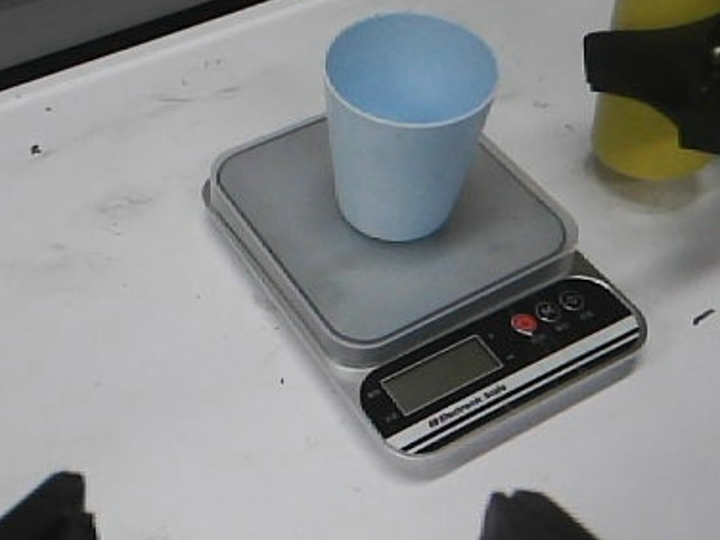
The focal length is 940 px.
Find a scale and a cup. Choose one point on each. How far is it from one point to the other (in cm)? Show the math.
Scale: at (460, 336), depth ≈ 43.6 cm
Cup: at (408, 77), depth ≈ 43.8 cm
Gap in the image plane ≈ 12.3 cm
Depth gap = 43.8 - 43.6 = 0.2 cm
Distance = √(gap in the image plane² + depth gap²) = √(12.3² + 0.2²) = 12.3 cm
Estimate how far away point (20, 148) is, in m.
0.55
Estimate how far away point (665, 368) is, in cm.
45.3
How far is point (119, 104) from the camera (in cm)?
57.0
